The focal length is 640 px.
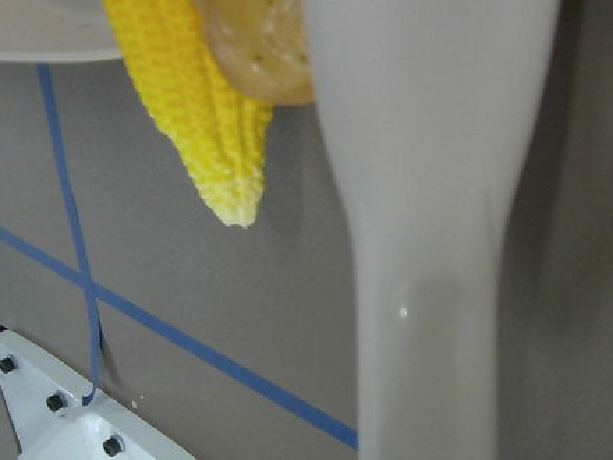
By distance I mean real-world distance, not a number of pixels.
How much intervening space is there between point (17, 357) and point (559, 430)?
1.236 ft

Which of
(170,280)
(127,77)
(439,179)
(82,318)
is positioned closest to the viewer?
(439,179)

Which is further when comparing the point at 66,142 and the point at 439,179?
the point at 66,142

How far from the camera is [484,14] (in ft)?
0.32

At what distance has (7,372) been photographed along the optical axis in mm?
451

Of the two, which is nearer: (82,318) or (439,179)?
(439,179)

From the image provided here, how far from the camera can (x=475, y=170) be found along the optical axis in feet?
0.33

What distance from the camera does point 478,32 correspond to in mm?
97

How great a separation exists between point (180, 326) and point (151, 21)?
0.624ft

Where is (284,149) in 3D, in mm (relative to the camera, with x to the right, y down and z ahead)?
(-7, -28, 225)

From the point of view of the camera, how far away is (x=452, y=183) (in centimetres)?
9.9

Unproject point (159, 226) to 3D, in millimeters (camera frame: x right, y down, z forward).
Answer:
(-66, -1, 296)

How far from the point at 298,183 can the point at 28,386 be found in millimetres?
318

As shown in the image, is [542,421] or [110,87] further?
[110,87]

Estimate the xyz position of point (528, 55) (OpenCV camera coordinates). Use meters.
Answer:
(0.035, -0.028, 0.101)

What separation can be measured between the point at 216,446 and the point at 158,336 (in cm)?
6.4

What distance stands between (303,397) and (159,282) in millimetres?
93

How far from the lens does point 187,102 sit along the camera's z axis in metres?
0.16

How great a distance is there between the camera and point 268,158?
232mm

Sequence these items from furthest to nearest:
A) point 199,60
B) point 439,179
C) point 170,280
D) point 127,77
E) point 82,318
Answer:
1. point 82,318
2. point 170,280
3. point 127,77
4. point 199,60
5. point 439,179

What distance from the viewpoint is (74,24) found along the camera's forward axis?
232 mm

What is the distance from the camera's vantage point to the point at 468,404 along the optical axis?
9.9cm
